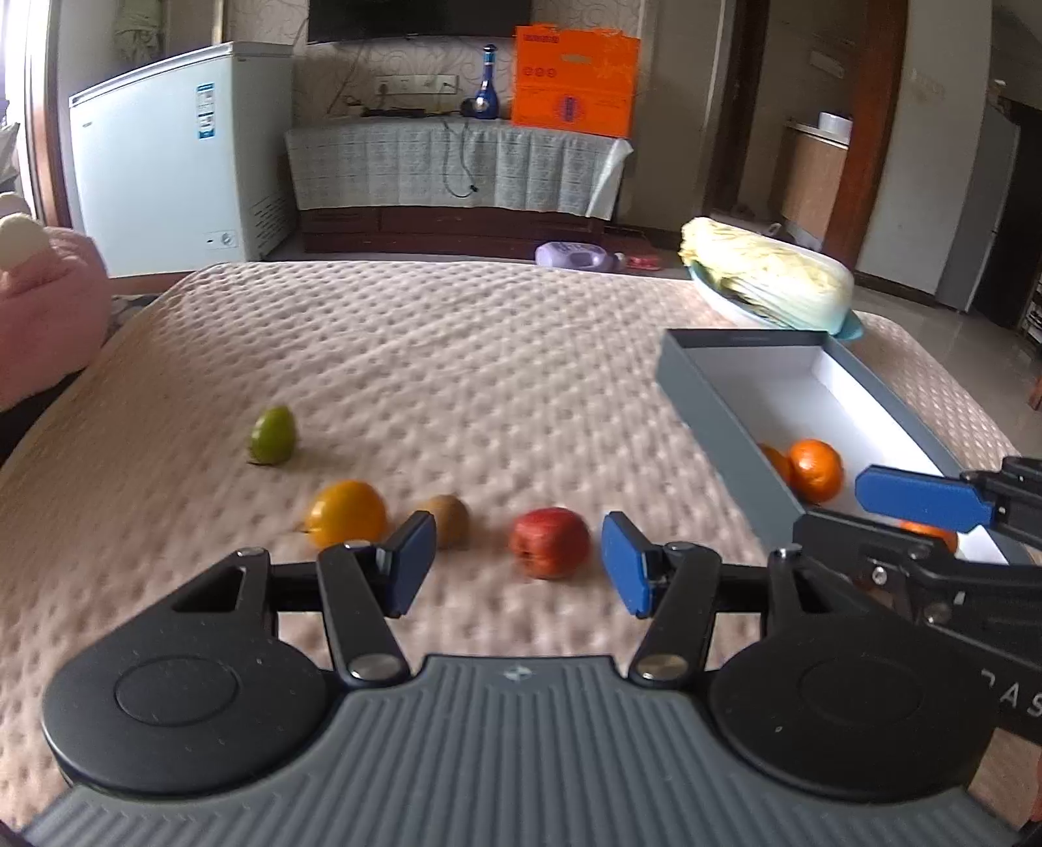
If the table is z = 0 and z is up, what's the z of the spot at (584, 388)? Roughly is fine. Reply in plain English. Its height is 0 cm.
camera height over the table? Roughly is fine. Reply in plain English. The camera is at 19 cm.
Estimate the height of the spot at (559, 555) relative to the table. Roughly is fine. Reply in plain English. It's 2 cm up.
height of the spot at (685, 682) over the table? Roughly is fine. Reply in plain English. It's 13 cm up.
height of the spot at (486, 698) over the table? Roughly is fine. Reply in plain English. It's 13 cm up.
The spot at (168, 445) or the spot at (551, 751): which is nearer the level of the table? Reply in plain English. It's the spot at (168, 445).
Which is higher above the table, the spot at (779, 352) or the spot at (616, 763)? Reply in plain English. It's the spot at (616, 763).
